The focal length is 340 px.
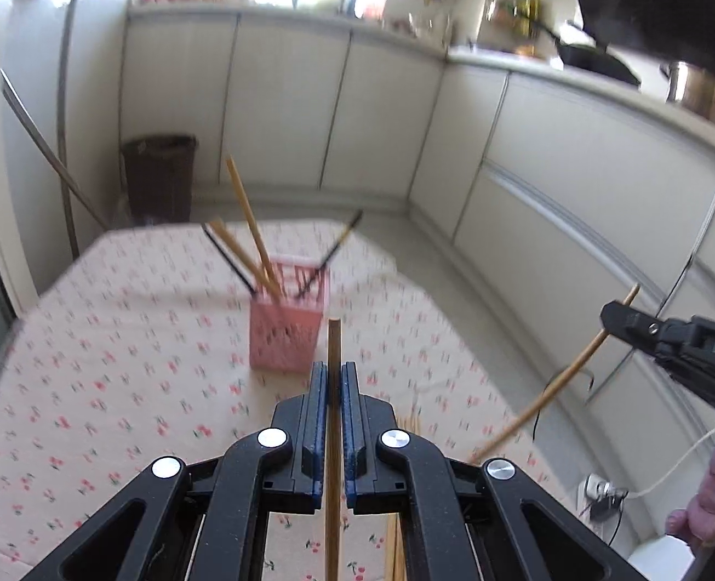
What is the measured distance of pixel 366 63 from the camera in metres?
1.043

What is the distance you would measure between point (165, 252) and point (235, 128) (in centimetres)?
79.7

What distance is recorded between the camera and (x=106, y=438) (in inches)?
9.04

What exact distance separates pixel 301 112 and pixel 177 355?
104.9cm

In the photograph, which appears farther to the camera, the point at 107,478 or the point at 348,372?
the point at 107,478

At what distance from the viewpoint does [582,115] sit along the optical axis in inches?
24.62

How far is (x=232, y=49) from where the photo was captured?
0.868 meters

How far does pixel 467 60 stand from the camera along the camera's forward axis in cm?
98.1

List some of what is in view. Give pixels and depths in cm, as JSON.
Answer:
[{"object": "cream cloth", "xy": [128, 371], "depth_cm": 29.7}]

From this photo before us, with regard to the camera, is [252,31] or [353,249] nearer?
[353,249]

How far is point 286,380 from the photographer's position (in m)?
0.353

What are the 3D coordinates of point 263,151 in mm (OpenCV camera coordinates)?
(-343, -521, 1151)

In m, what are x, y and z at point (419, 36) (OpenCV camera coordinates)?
(0.310, -1.175, 1.229)

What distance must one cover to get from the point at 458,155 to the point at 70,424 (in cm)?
127.3

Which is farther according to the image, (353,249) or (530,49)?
(530,49)

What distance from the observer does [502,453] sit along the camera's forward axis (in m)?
0.328

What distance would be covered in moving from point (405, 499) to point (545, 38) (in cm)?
191.1

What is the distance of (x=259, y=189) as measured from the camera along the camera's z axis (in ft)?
4.107
